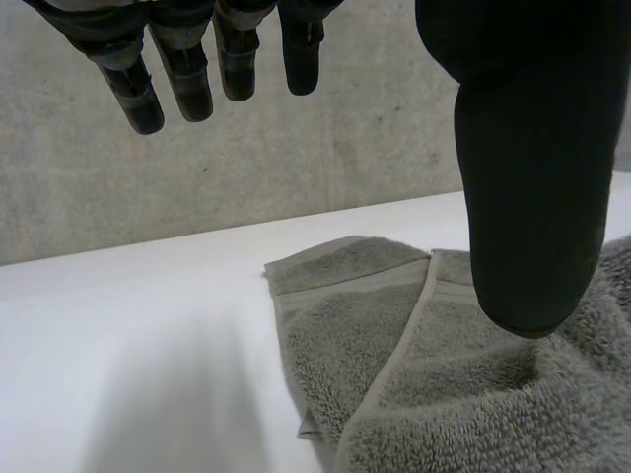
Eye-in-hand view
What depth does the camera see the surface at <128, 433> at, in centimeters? 22.5 cm
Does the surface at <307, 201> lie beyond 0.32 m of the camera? yes
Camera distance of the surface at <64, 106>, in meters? 0.526 m
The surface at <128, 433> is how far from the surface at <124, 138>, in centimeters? 45.8 cm
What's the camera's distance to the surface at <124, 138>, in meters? 0.561 m
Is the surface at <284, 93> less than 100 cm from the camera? yes
